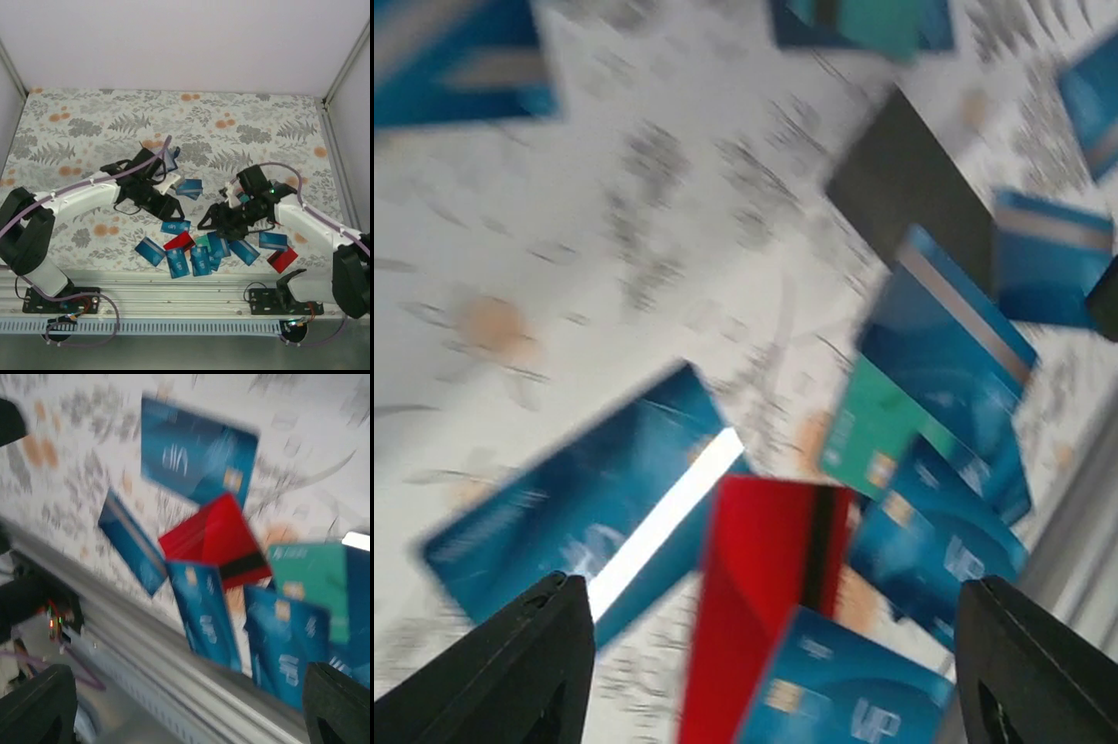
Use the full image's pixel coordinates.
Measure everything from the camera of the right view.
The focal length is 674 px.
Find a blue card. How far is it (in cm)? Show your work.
Location: (585, 505)
Endpoints: (471, 623), (737, 440)
Size in pixels = sqrt((737 - 471)**2 + (623 - 440)**2) = 323 px
Physical size ~ 8.4 cm
Depth = focal length * physical size / size in pixels = 674 * 8.4 / 323 = 17.5 cm
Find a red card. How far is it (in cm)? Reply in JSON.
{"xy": [763, 574], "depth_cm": 20.7}
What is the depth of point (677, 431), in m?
0.191
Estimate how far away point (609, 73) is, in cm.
18.0
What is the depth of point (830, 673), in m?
0.221
